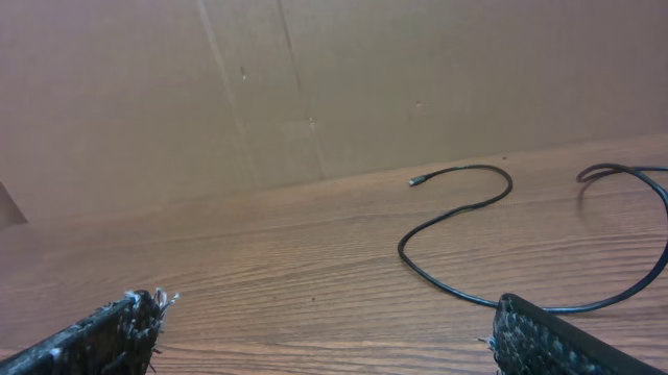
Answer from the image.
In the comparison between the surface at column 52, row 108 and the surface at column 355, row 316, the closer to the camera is the surface at column 355, row 316.
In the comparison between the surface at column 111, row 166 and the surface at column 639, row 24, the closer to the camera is the surface at column 639, row 24.
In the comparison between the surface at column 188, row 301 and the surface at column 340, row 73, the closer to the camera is the surface at column 188, row 301.
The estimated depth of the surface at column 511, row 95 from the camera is 54.1 centimeters.
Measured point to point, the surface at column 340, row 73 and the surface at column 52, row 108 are 62.1 centimeters apart.
